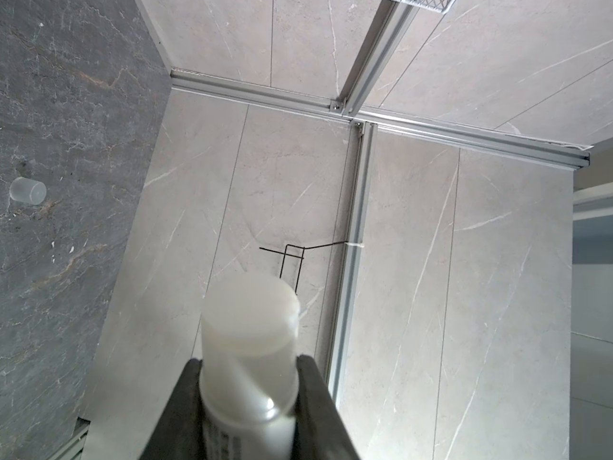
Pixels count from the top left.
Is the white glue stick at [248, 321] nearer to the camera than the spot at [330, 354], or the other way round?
the white glue stick at [248, 321]

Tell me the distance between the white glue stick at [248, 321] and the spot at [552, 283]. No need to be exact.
89 cm

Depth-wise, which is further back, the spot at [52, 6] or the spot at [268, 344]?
the spot at [52, 6]

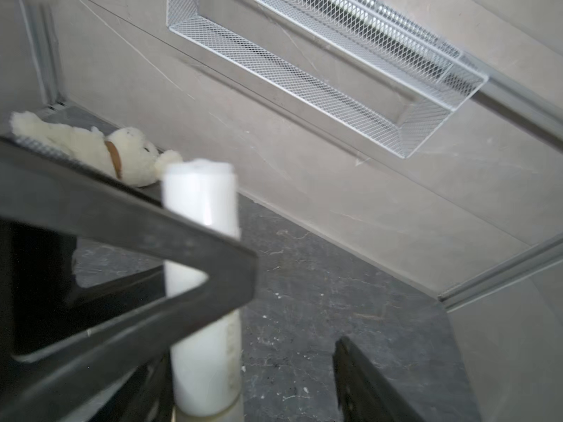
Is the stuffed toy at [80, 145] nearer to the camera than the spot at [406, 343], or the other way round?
the stuffed toy at [80, 145]

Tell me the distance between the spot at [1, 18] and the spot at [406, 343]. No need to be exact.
105 cm

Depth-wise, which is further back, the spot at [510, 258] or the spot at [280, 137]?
the spot at [510, 258]

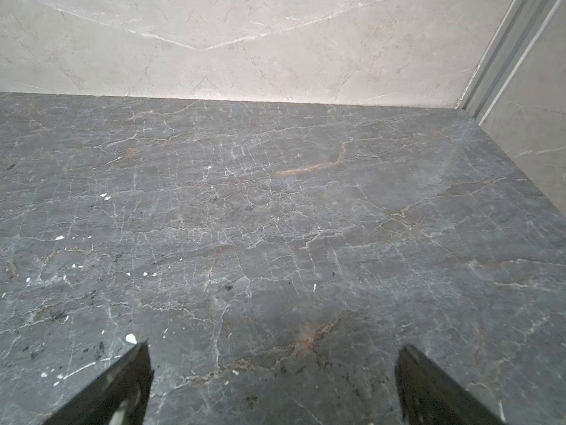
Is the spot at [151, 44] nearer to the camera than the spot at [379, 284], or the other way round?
the spot at [379, 284]

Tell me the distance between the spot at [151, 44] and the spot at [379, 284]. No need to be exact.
44 cm

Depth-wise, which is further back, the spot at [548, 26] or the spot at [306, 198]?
the spot at [548, 26]

